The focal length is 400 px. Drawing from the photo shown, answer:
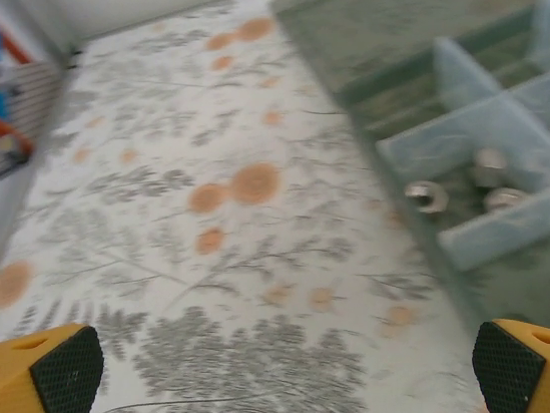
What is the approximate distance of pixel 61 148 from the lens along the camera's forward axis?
0.402m

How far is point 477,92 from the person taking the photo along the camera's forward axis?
0.779 ft

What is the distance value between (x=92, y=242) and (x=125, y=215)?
34mm

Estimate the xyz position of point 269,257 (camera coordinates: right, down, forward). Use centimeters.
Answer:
(-0.3, 3.4, 27.0)

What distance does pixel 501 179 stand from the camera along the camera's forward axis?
0.236 meters

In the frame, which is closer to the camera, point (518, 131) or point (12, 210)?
point (518, 131)

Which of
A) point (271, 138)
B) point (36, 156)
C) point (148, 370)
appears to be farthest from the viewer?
point (36, 156)

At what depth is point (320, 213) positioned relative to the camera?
278 millimetres

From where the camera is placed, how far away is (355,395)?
0.213 meters

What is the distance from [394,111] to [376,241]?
0.324 ft

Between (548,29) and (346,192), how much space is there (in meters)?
0.175

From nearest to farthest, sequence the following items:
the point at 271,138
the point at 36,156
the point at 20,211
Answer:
the point at 271,138, the point at 20,211, the point at 36,156

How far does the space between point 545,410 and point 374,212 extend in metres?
0.200

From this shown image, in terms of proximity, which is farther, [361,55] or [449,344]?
[361,55]

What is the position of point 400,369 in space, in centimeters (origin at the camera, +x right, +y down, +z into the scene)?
(6.7, 8.8, 21.3)

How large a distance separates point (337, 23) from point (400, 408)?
1.073 feet

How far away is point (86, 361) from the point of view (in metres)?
0.090

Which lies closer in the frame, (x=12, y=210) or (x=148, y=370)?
(x=148, y=370)

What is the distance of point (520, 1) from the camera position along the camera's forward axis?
0.328 meters

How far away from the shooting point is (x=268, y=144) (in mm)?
325

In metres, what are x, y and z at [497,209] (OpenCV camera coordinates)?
(0.130, 0.001, 0.228)

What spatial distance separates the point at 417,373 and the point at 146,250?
8.06 inches

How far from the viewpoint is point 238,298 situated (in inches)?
10.28
